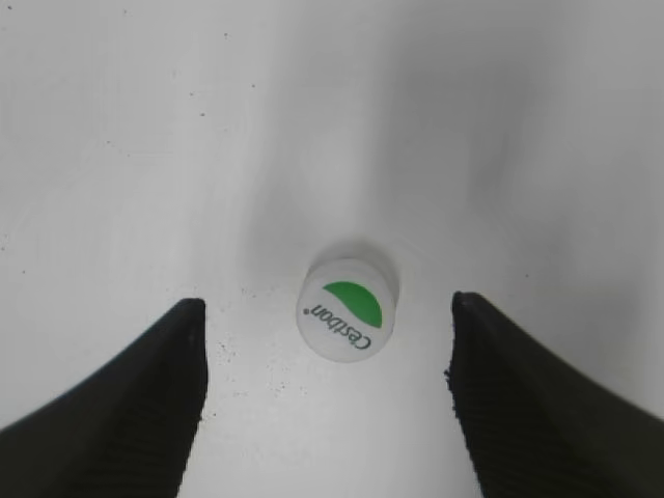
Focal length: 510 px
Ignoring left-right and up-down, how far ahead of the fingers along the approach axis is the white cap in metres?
roughly 0.028 m
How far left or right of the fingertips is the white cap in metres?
0.006 m to the right
